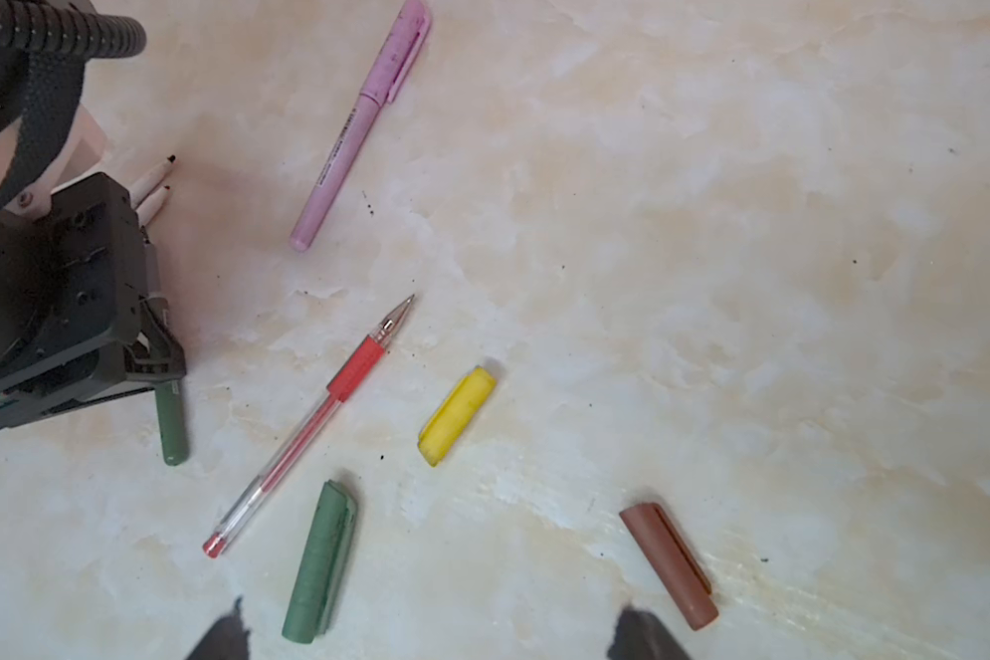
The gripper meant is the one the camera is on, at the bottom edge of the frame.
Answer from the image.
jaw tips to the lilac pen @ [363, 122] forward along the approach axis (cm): 27.0
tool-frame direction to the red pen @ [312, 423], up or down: down
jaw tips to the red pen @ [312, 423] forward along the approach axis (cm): 17.5
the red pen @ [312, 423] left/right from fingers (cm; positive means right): -4.9
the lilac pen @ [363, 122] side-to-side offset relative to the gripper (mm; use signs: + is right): -30
